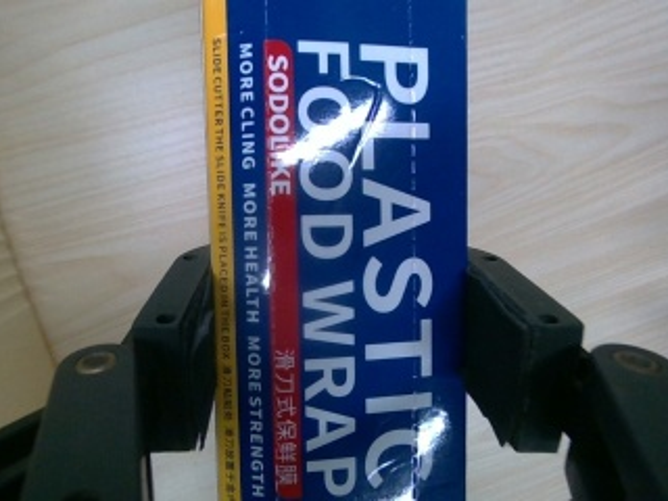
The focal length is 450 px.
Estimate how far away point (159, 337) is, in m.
0.071
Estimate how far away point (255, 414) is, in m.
0.087
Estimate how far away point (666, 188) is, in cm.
29.6
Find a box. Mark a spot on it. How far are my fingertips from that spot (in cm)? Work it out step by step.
Where the fingertips would meet: pixel (329, 280), depth ≈ 11.4 cm
Box: pixel (335, 76), depth ≈ 8.5 cm
Ahead = object depth - fingertip depth = 8.5 - 11.4 = -2.9 cm
Right of the fingertips ≈ -0.1 cm
Down from the fingertips ≈ -4.0 cm
Total distance = √(ahead² + right² + down²) = √((-2.9)² + (-0.1)² + (-4.0)²) = 4.9 cm
